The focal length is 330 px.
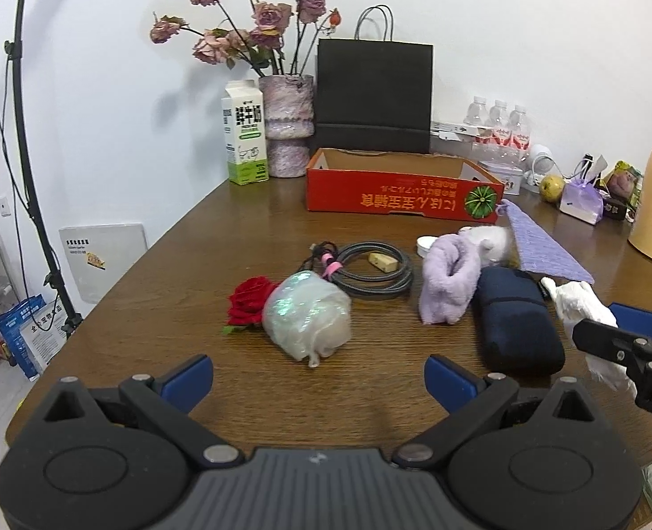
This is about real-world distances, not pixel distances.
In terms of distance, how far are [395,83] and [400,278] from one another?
0.50 meters

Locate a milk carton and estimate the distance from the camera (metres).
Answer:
[244, 134], 0.646 metres

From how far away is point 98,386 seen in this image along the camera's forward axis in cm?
20.4

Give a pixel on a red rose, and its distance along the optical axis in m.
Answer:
(249, 300), 0.266 m

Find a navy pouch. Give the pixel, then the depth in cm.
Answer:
(517,321), 23.9 cm

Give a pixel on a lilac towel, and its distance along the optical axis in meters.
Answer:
(447, 281), 0.255 meters

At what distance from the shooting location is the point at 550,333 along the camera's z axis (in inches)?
8.79

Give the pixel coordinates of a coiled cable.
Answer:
[374,268]

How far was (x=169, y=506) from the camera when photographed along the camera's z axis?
3.9 cm

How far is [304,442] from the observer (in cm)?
18.2

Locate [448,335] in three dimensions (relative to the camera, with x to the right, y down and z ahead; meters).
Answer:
(0.106, 0.060, 0.268)

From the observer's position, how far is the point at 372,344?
0.26 metres

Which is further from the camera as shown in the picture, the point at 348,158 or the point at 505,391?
the point at 348,158

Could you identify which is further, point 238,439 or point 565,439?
point 238,439

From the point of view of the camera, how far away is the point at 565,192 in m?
0.59

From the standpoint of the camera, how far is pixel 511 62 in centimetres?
65.0

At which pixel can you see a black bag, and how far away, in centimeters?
(374,94), 63.9 centimeters

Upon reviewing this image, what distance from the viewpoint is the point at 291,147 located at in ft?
2.31

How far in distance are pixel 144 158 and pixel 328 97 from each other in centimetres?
56.5

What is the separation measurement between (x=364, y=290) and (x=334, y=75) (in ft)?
1.75

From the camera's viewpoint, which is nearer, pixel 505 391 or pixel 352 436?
pixel 505 391

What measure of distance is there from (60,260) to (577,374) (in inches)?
59.11

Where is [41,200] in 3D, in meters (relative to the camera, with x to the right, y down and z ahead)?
(-1.065, -0.254, 0.888)
